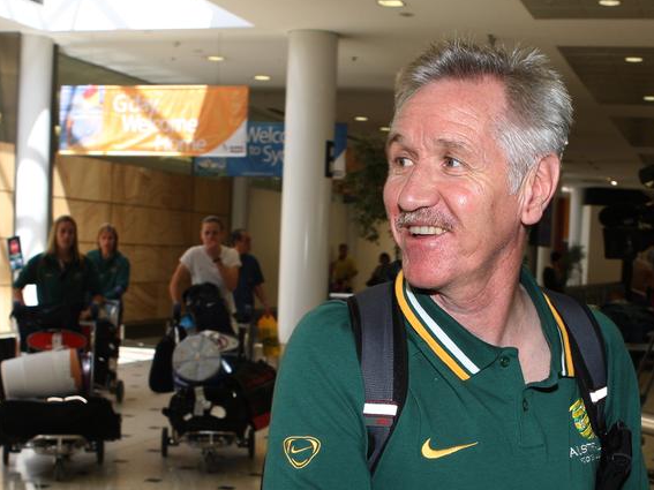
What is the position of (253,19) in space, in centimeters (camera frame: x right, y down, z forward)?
(-93, -284, 1456)

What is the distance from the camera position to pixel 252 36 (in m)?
15.7

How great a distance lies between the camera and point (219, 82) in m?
20.1

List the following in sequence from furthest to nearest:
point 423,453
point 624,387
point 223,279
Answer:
point 223,279 → point 624,387 → point 423,453

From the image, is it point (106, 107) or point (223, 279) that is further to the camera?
point (106, 107)

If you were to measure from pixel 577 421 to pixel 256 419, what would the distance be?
6698 millimetres

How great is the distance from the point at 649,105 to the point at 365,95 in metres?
5.08

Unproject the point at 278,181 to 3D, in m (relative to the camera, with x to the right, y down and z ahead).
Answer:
(-1.09, -1.43, 26.13)

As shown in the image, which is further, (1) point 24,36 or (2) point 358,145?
(2) point 358,145

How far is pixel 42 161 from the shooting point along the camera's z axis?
16.6 m

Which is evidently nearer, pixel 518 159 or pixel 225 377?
pixel 518 159

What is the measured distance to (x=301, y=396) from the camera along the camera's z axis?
1.40 meters

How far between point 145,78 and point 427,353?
18.8 m

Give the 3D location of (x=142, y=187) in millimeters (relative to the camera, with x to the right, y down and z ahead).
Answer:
(-3265, -1020, 20448)

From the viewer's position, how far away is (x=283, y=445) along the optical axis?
1.39 m

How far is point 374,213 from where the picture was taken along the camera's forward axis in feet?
68.2

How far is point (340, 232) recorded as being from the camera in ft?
105

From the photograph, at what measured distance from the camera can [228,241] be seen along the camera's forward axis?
76.6ft

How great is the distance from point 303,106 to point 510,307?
45.2 feet

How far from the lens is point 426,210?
4.98 ft

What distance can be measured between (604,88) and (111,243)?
32.1ft

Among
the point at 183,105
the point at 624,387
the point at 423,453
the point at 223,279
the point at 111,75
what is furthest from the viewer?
the point at 111,75

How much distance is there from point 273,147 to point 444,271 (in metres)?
16.1
